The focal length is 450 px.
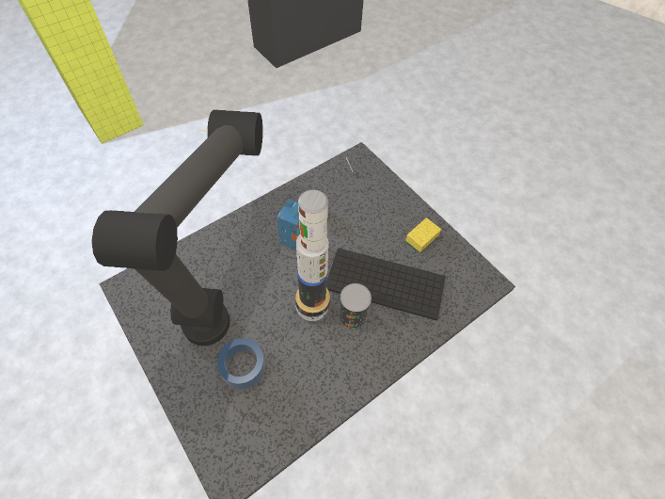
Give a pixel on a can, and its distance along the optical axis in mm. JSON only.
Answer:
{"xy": [313, 219], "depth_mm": 798}

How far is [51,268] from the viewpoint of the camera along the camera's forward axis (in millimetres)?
2078

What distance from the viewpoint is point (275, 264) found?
4.052 feet

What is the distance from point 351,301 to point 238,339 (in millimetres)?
284

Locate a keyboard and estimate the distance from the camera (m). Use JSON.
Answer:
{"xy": [388, 282], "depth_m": 1.199}

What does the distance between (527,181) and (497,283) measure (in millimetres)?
1434

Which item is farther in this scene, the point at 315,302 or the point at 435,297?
the point at 435,297

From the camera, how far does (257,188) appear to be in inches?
92.98

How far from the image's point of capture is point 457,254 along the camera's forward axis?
1268 mm

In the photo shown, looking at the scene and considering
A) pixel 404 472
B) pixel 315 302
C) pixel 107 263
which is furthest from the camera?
pixel 404 472

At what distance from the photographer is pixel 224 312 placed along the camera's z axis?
1.12m

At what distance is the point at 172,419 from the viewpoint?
3.336 ft

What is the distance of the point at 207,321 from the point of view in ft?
3.32

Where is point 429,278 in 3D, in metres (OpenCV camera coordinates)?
(0.259, 0.077, 1.207)

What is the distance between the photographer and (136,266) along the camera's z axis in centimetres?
68.5

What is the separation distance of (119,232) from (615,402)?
1976 mm

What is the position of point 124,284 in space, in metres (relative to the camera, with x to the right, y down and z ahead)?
(-0.556, 0.095, 1.188)

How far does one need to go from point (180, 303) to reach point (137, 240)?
27.8cm

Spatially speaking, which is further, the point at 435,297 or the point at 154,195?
the point at 435,297
